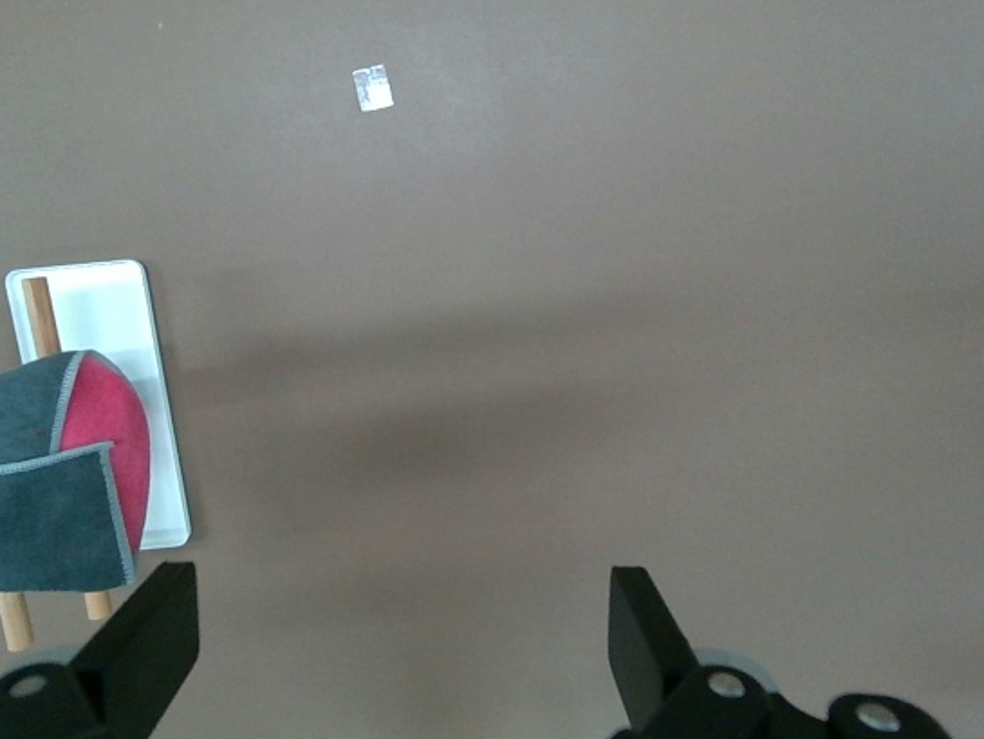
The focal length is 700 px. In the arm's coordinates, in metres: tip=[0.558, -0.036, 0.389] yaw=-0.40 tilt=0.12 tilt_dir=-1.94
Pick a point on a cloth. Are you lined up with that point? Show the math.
Cloth: at (40, 483)
Spot straight below the gripper: (436, 289)
Gap right in the image ≈ -0.251 m
Gap up in the image ≈ -0.097 m
Image right, in the arm's axes = (cos(yaw), sin(yaw)) = (cos(-0.40), sin(-0.40)) = (0.921, -0.389)
Image up, in the arm's axes = (-sin(yaw), cos(yaw)) = (0.389, 0.921)
Move = gap right × image right + gap up × image up = -0.251 × (0.921, -0.389) + (-0.097) × (0.389, 0.921) = (-0.269, 0.008) m
Goal = tip + move = (0.558, -0.036) + (-0.269, 0.008) = (0.289, -0.028) m
Distance to move = √((-0.269)² + 0.008²) = 0.269 m
Lined up (within 0.02 m)? 0.269 ≥ 0.02, so no
